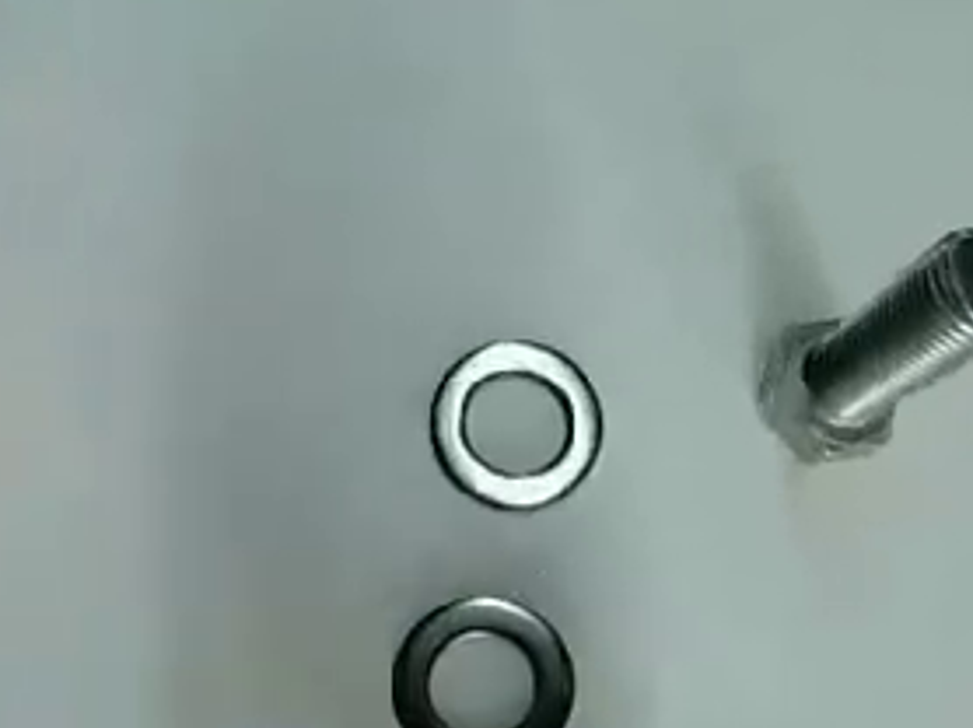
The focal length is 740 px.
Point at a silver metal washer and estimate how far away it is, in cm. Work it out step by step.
Location: (519, 491)
Edges: (432, 425), (600, 425)
Size in pixels = 600 − 432 = 168 px
Real size ≈ 3.5 cm
Distance = focal length × real size / size in pixels = 740 × 3.5 / 168 = 15.4 cm
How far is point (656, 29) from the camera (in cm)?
18.0
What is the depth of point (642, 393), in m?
0.15
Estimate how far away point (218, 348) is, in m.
0.16
